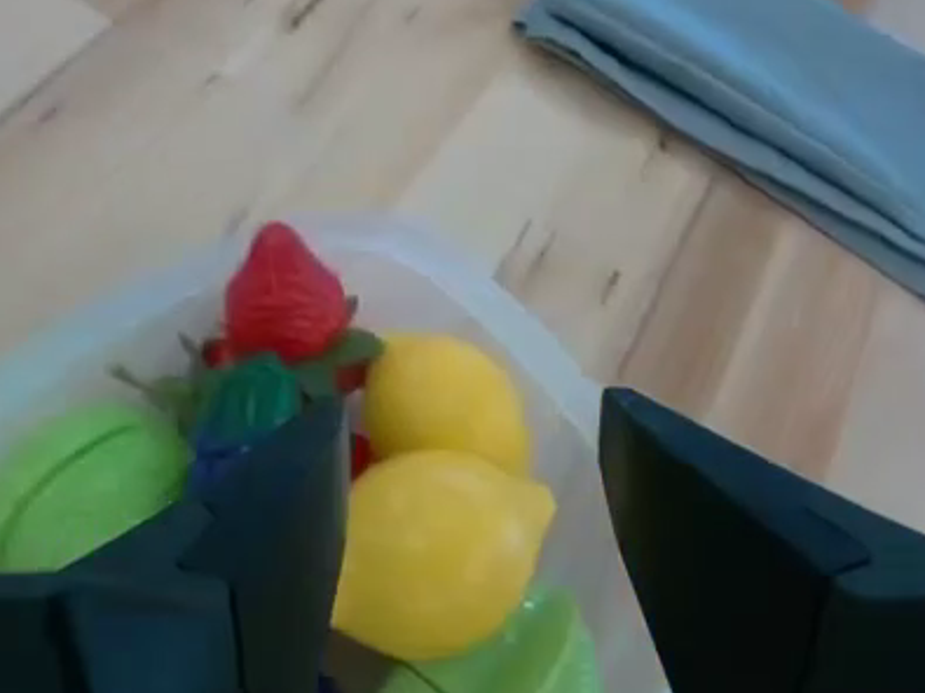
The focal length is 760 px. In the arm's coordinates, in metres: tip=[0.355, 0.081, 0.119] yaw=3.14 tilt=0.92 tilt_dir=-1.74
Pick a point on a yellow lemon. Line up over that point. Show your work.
Yellow lemon: at (448, 518)
Spot straight below the gripper: (395, 526)
Error right in the image ≈ 0.011 m
Error up in the image ≈ 0.002 m
Image right, in the arm's axes = (cos(yaw), sin(yaw)) = (cos(3.14), sin(3.14)) = (-1.000, 0.002)
Image up, in the arm's axes = (-sin(yaw), cos(yaw)) = (-0.002, -1.000)
Move = error right × image right + error up × image up = 0.011 × (-1.000, 0.002) + 0.002 × (-0.002, -1.000) = (-0.011, -0.002) m
Goal = tip + move = (0.355, 0.081) + (-0.011, -0.002) = (0.344, 0.079) m
Length of the move = √((-0.011)² + (-0.002)²) = 0.011 m
Lined up before moving (within 0.02 m)? 0.011 < 0.02, so yes
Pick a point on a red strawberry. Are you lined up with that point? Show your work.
Red strawberry: at (286, 298)
Spot straight below the gripper: (395, 526)
Error right in the image ≈ -0.026 m
Error up in the image ≈ 0.058 m
Image right, in the arm's axes = (cos(yaw), sin(yaw)) = (cos(3.14), sin(3.14)) = (-1.000, 0.002)
Image up, in the arm's axes = (-sin(yaw), cos(yaw)) = (-0.002, -1.000)
Move = error right × image right + error up × image up = -0.026 × (-1.000, 0.002) + 0.058 × (-0.002, -1.000) = (0.026, -0.058) m
Goal = tip + move = (0.355, 0.081) + (0.026, -0.058) = (0.381, 0.023) m
Length of the move = √(0.026² + (-0.058)²) = 0.064 m
Lined up (within 0.02 m)? 0.064 ≥ 0.02, so no
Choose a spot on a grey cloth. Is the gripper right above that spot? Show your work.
Grey cloth: at (916, 165)
Spot straight below the gripper: (395, 526)
Error right in the image ≈ 0.230 m
Error up in the image ≈ 0.169 m
Image right, in the arm's axes = (cos(yaw), sin(yaw)) = (cos(3.14), sin(3.14)) = (-1.000, 0.002)
Image up, in the arm's axes = (-sin(yaw), cos(yaw)) = (-0.002, -1.000)
Move = error right × image right + error up × image up = 0.230 × (-1.000, 0.002) + 0.169 × (-0.002, -1.000) = (-0.230, -0.169) m
Goal = tip + move = (0.355, 0.081) + (-0.230, -0.169) = (0.125, -0.088) m
Length of the move = √((-0.230)² + (-0.169)²) = 0.285 m
Lined up (within 0.02 m)? 0.285 ≥ 0.02, so no
